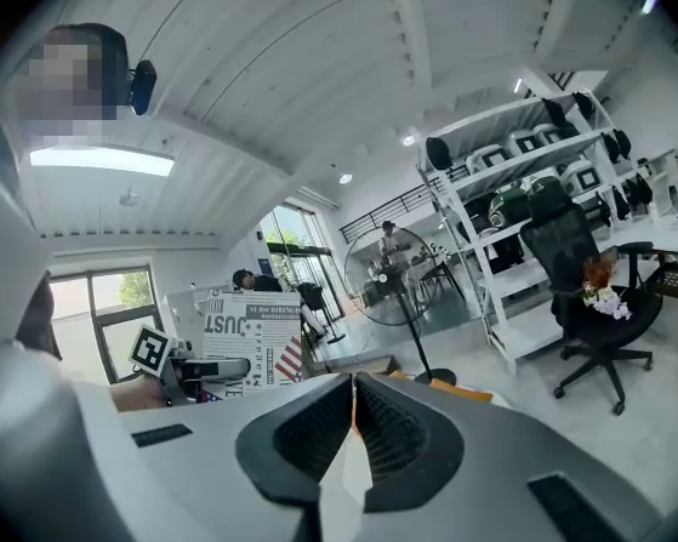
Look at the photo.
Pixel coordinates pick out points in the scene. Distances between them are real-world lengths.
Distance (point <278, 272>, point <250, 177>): 2.75 m
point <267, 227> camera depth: 4.89 m
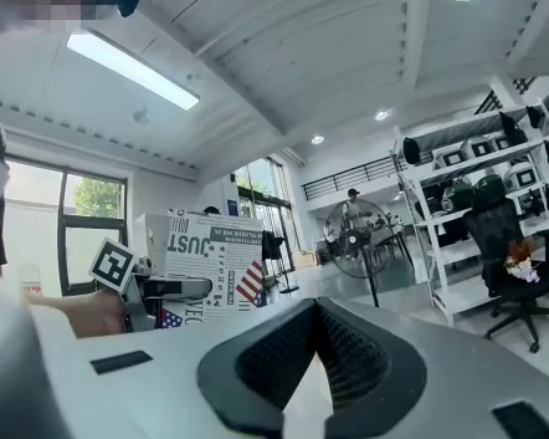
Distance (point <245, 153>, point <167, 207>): 1.55 m
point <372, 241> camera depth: 1.64 m
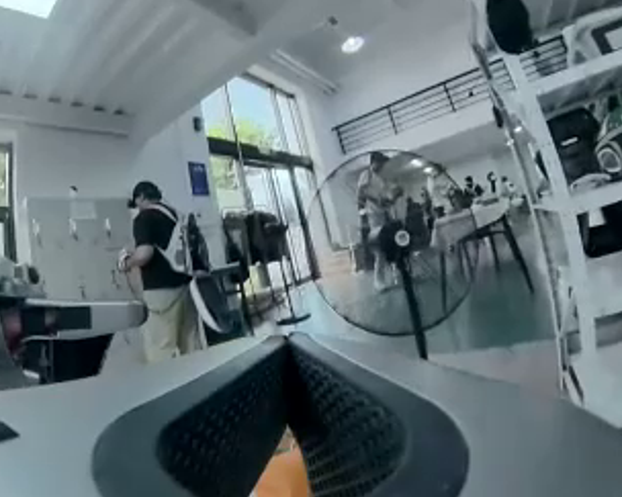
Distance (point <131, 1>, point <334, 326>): 3.16 m
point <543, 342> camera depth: 1.50 m
